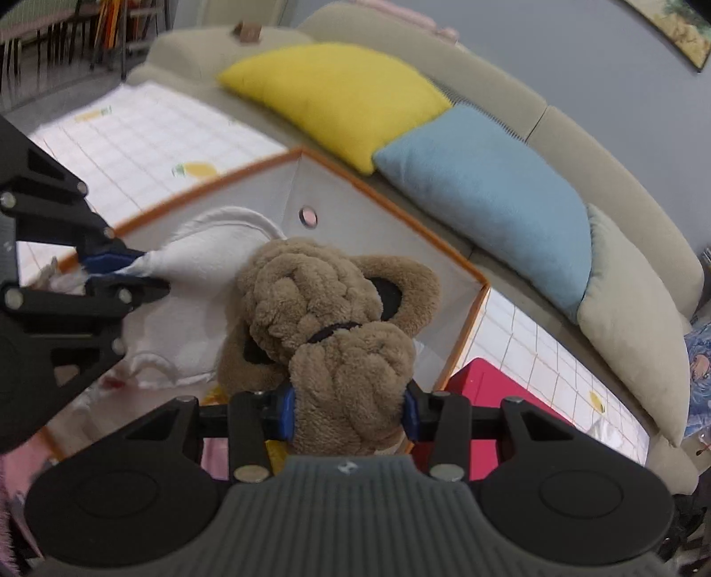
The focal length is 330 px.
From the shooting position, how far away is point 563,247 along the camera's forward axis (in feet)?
1.52

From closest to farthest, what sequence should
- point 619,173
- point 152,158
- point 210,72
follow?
point 152,158 < point 210,72 < point 619,173

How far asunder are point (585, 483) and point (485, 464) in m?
0.13

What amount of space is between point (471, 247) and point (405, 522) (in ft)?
1.84

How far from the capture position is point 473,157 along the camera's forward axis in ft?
1.65

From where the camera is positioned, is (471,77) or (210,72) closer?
(210,72)

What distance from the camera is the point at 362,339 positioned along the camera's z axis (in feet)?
0.38

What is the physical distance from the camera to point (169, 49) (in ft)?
1.99

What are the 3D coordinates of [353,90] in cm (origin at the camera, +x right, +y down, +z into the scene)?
(0.2, -38.2, 52.2)

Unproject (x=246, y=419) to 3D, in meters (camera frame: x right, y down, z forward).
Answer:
(-0.027, 0.031, 0.079)

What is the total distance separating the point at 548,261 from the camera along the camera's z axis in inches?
18.03

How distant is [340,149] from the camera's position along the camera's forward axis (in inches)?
19.81

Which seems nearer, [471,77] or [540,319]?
[540,319]

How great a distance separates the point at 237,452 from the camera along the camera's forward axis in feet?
0.21

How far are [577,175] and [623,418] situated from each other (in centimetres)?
82.7

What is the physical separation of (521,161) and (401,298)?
59.0 cm

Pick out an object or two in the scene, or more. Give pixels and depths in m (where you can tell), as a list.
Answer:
- plush dog (329, 310): 0.126 m
- box (382, 195)

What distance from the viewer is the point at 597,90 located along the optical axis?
0.79 metres
